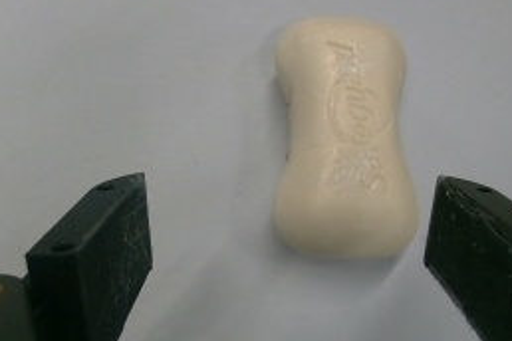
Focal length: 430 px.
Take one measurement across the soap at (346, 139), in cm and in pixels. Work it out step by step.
True size ≈ 8.8 cm
Opposite edges: (346, 18), (346, 256)
Apparent size = 256 − 18 = 238 px
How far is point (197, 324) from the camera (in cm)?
15.4
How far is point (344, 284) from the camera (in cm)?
16.4
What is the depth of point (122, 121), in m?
0.172
